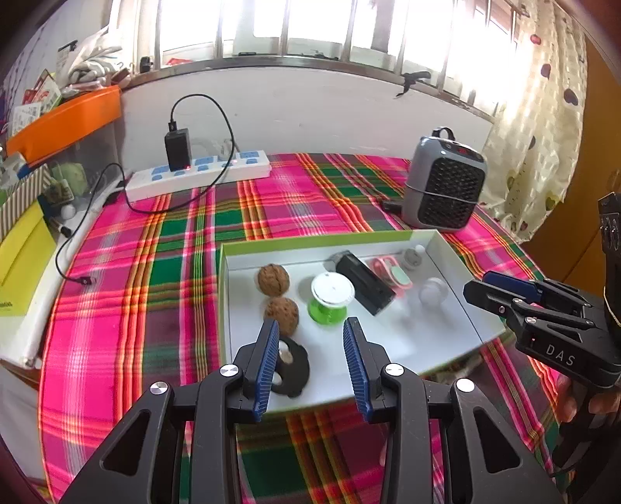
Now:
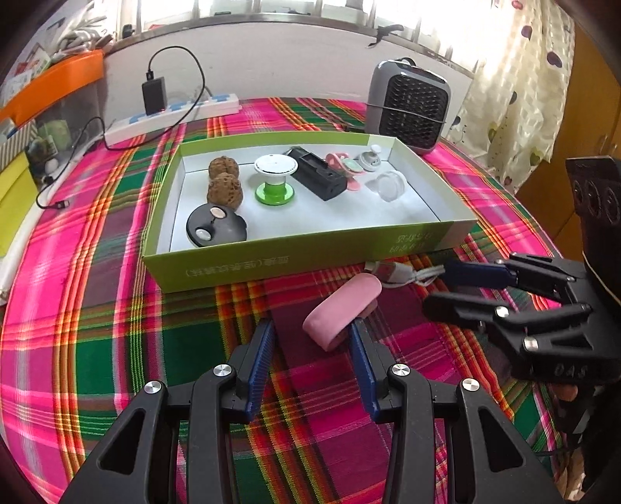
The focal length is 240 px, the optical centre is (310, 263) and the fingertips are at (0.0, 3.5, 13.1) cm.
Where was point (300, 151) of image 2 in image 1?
[350, 258]
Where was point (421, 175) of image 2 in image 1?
[459, 275]
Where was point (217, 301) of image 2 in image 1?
[290, 428]
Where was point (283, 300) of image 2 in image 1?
[346, 425]
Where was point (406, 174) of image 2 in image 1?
[445, 273]
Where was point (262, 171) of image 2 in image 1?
[322, 301]
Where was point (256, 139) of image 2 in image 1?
[304, 241]
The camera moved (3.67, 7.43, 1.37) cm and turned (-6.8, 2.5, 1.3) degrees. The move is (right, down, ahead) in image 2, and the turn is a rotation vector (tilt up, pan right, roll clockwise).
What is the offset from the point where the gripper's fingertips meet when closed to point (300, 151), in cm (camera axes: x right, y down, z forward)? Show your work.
Match in image 1: (350, 258)
Lens distortion: too large to triangulate
Depth by eye: about 20.8 cm
Right of the camera: about -1.0 cm
Down from the camera: about -10.6 cm
From the fingertips = (right, down, depth) - fingertips = (-1.0, -10.6, 20.8) - (0.0, 3.5, 13.1) = (-1.0, -14.1, 7.7) cm
Between the fingers? no
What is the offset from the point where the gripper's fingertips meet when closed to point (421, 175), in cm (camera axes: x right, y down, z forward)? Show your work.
Match in image 1: (459, 275)
Lens distortion: too large to triangulate
Depth by eye: about 21.8 cm
Right of the camera: about 11.6 cm
Down from the camera: about -9.3 cm
From the fingertips = (right, down, depth) - fingertips = (11.6, -9.3, 21.8) - (0.0, 3.5, 13.1) = (11.6, -12.8, 8.7) cm
Between the fingers? no
